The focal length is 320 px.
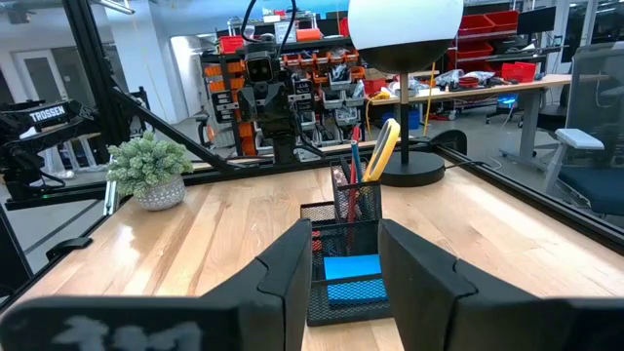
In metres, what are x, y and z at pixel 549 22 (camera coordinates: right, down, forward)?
(2.409, -1.576, 3.183)

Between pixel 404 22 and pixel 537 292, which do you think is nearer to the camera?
pixel 537 292

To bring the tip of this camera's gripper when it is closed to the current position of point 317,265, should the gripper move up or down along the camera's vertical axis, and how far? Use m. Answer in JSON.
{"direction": "down", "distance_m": 0.088}

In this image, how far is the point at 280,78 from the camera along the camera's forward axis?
0.620m

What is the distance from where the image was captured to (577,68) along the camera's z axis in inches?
59.43

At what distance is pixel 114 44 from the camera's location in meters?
4.831

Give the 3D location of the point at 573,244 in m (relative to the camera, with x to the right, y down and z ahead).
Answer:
(0.314, 0.081, 0.376)

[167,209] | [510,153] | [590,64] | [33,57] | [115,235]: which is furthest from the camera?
[33,57]

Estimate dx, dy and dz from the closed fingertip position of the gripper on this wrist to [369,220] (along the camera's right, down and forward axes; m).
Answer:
(0.059, 0.035, 0.282)

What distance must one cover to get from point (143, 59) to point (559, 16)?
18.376ft

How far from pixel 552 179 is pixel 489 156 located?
1.620m

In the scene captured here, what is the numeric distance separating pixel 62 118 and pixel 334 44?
185.3 cm

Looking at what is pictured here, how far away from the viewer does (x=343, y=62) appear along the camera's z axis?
2.248 meters

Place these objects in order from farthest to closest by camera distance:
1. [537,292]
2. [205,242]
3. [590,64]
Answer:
[590,64] → [205,242] → [537,292]

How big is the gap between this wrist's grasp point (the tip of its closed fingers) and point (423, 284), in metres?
0.041

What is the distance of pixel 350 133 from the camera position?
8.023 ft

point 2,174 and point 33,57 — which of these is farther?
point 33,57

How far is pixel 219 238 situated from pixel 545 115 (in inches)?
125.29

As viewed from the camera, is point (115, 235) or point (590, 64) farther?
point (590, 64)

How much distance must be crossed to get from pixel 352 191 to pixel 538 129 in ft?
10.616

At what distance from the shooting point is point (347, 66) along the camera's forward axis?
225.3 cm

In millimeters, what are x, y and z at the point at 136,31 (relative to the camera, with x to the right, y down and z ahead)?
(-2714, -2244, 4810)

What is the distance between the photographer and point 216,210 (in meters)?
0.591

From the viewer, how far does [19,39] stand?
4376 mm

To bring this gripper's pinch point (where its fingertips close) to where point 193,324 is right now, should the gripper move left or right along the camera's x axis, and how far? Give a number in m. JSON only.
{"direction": "left", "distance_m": 0.024}

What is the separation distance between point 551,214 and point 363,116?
203.1cm

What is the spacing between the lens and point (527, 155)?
2.830 metres
